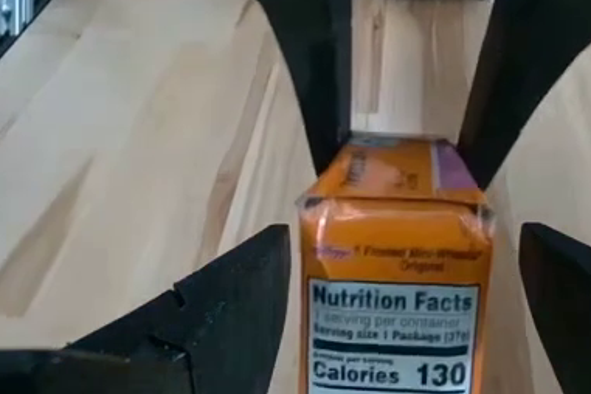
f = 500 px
> what correction lines the end effector up with the orange box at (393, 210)? horizontal and vertical
Roughly 0.4 cm to the left and 0.9 cm up.
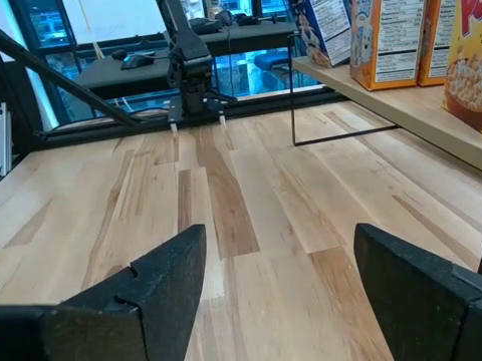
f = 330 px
> what correction lines the end effector up with the orange box at (438, 68)? horizontal and vertical
Roughly 14.9 cm to the right and 4.8 cm up.
